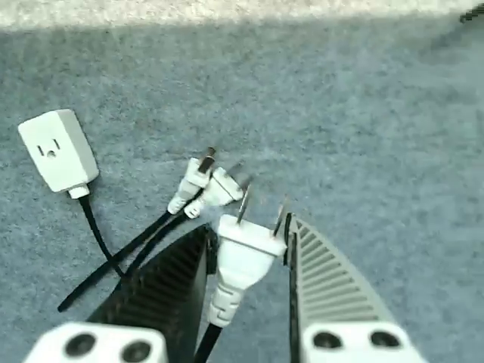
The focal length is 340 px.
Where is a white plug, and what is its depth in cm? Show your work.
Position in the image: (53, 135)
Edge pixels: (43, 114), (80, 196)
Apparent size = √((80 − 43)² + (196 − 114)²) = 90 px
Physical size ≈ 5.4 cm
Distance = focal length × physical size ÷ apparent size = 340 × 5.4 ÷ 90 = 20.4 cm
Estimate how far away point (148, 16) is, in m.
0.200
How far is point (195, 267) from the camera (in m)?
0.105
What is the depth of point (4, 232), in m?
0.249
